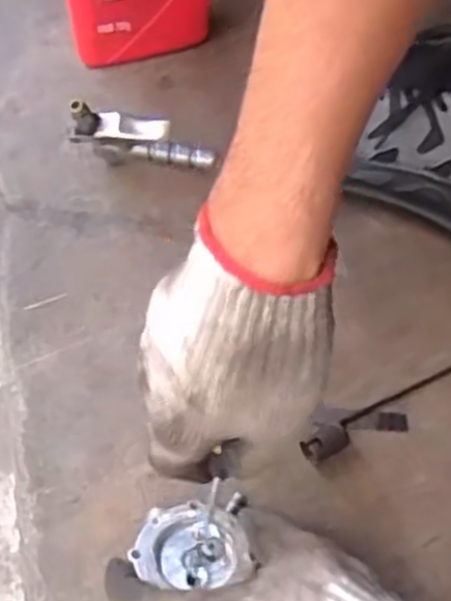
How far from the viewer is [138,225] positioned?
21.69 inches

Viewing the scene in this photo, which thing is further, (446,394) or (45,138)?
(45,138)

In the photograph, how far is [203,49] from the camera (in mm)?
658

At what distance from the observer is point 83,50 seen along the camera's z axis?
2.030 ft

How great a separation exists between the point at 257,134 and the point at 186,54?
0.41m

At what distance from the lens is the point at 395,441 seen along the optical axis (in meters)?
0.48

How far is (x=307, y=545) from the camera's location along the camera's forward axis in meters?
0.38

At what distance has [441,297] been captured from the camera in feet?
1.78

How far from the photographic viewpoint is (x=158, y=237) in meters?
0.55

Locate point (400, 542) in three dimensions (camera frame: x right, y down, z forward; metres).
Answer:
(0.100, 0.140, 0.450)

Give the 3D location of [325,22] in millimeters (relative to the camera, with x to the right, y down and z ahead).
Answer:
(33, -93, 260)

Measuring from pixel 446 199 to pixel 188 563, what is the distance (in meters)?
0.32

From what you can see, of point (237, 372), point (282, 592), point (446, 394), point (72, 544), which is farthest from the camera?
point (446, 394)

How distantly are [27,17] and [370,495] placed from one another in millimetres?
501

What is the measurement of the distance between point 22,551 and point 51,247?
213 mm

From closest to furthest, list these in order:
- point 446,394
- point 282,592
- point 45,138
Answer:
point 282,592, point 446,394, point 45,138

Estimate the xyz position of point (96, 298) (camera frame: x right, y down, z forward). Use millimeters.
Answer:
(-88, -1, 513)

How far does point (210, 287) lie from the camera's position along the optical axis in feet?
0.98

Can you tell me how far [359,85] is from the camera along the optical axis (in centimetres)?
27.3

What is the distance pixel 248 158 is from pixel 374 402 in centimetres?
25.3

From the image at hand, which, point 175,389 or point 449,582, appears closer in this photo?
point 175,389

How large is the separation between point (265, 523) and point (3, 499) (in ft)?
0.53
